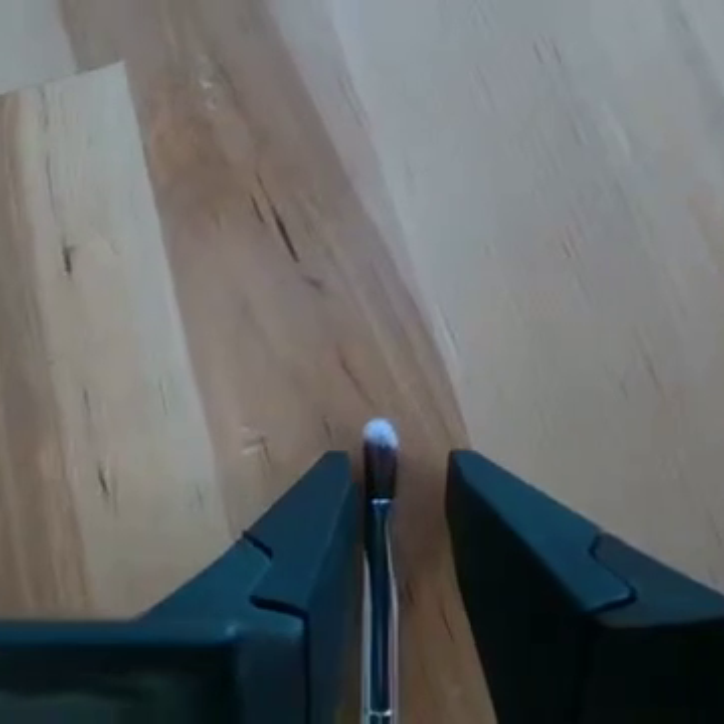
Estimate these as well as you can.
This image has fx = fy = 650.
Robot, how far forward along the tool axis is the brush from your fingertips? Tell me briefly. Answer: Still 0.6 cm.
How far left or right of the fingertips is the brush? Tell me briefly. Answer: Looks like 0.5 cm left.
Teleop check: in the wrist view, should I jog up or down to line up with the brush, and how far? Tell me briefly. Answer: Approximately 0.4 cm up.
